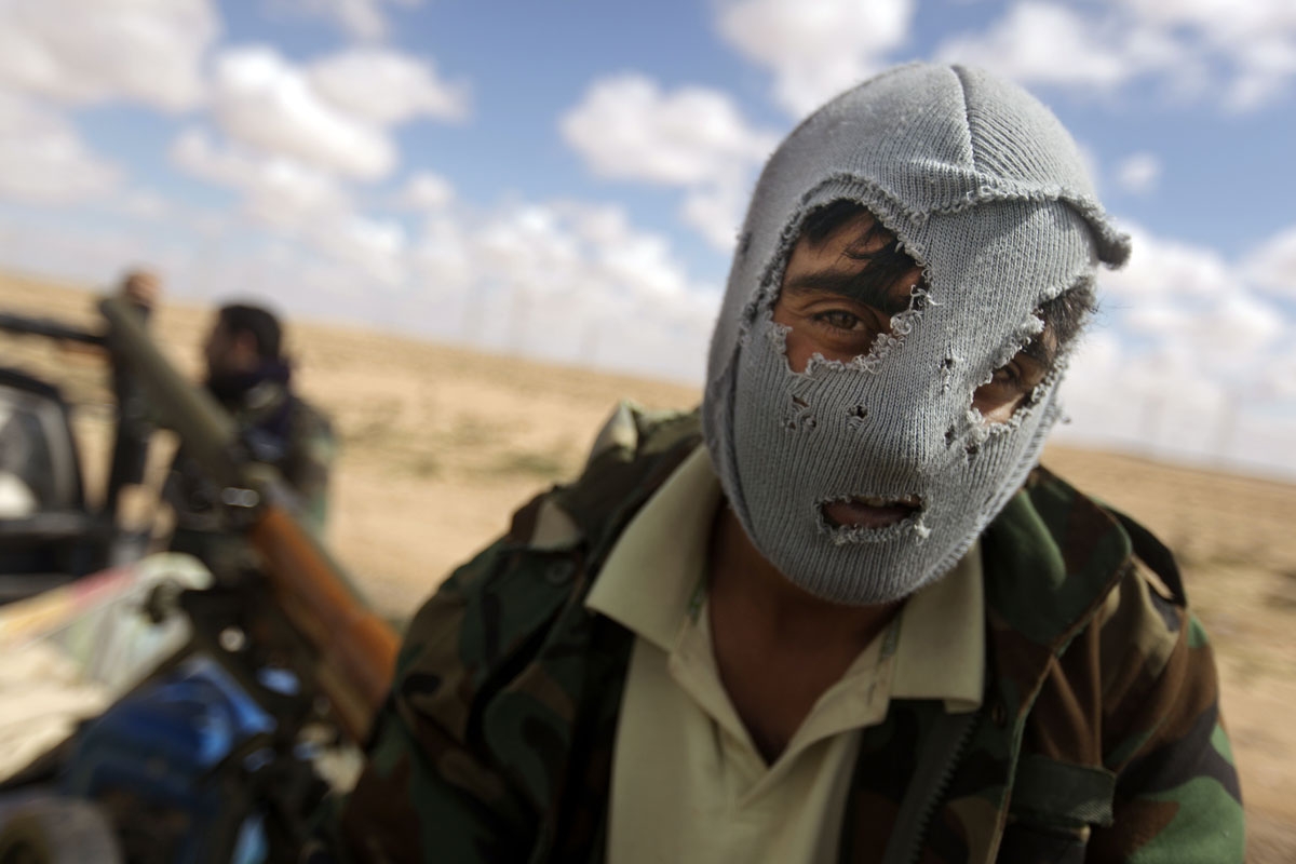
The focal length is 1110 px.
1. Based on this photo, what's the distance between the wooden gun stock at (326, 618) and the blurred man in background at (260, 430)?
131.0 centimeters
2. How much farther from the viewer is the wooden gun stock at (326, 618) than the spot at pixel (815, 405)?
57.2 centimeters
3. depth from camera for the blurred man in background at (260, 430)
254.9 centimeters
4. please estimate depth for the weapon barrel
167.9 centimeters
